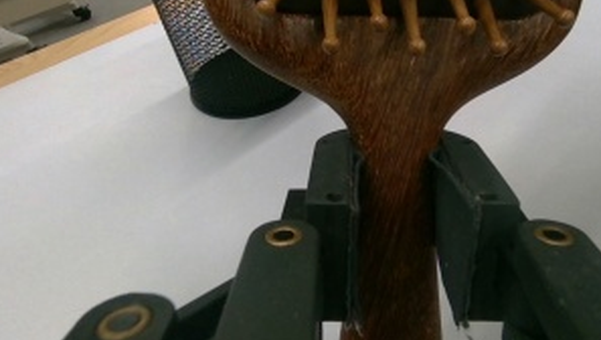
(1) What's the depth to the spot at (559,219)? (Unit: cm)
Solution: about 19.1 centimeters
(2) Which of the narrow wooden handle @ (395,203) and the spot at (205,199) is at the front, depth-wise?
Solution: the narrow wooden handle @ (395,203)
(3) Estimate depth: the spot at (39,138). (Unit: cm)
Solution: about 30.6 centimeters
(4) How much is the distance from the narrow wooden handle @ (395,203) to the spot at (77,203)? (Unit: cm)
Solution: about 22.1 centimeters
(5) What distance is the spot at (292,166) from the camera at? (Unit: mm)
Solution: about 246 millimeters
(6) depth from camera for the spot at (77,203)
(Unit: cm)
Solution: about 25.5 centimeters
